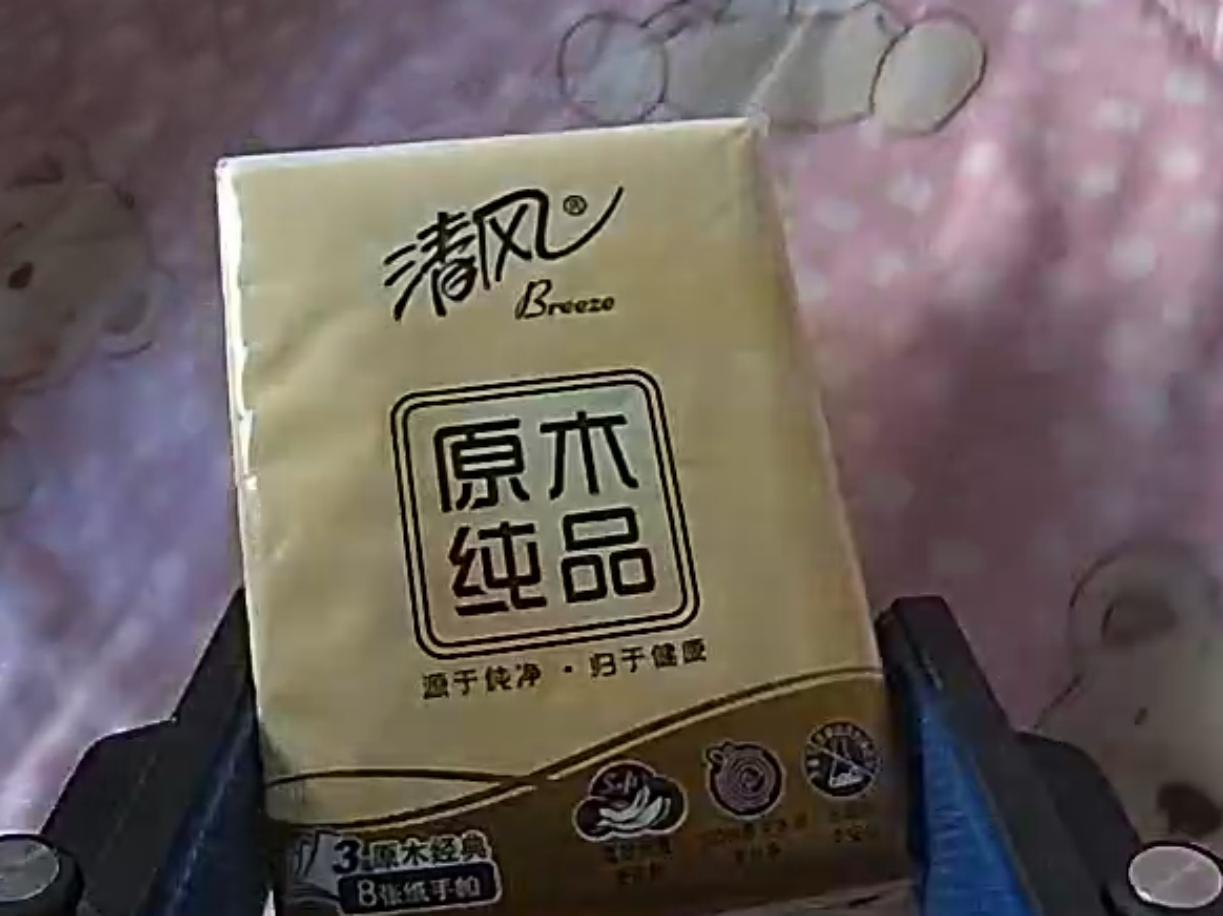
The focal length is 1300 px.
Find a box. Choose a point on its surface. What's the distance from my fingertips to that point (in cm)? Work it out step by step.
Where the fingertips would meet: pixel (591, 642), depth ≈ 12.9 cm
Box: pixel (555, 595), depth ≈ 10.1 cm
Forward = object depth - fingertip depth = 10.1 - 12.9 = -2.8 cm
Right of the fingertips ≈ -0.3 cm
Down from the fingertips ≈ -1.2 cm
Straight-line distance = √(forward² + right² + down²) = √((-2.8)² + (-0.3)² + (-1.2)²) = 3.1 cm
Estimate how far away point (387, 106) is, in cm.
19.1
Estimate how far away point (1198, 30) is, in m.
0.16
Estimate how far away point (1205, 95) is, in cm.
15.3
